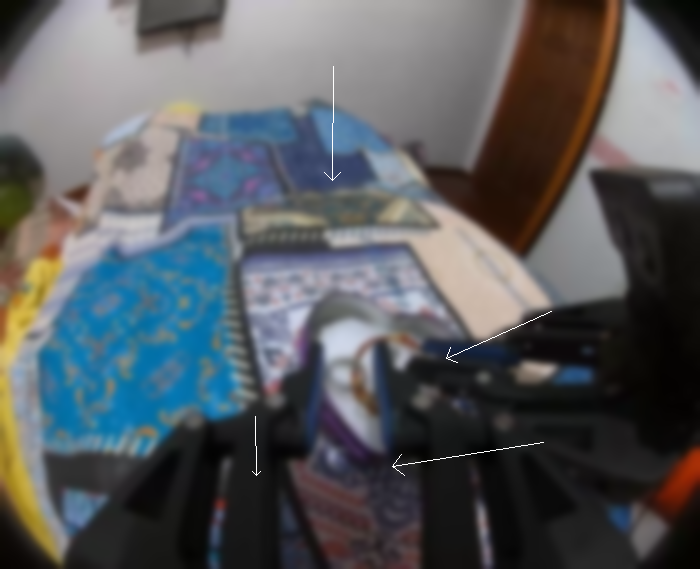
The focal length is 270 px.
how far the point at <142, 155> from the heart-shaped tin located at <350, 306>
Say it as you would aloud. Five hundred one millimetres.
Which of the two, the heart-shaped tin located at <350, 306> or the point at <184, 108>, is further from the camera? The point at <184, 108>.
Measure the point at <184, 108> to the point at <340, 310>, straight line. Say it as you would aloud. One thousand three hundred fifty-three millimetres.
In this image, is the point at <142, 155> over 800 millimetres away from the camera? No.
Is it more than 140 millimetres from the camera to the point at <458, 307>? Yes.
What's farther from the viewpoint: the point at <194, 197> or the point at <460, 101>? The point at <460, 101>.
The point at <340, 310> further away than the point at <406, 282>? No.
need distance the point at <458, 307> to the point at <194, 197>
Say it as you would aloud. Four hundred thirteen millimetres.
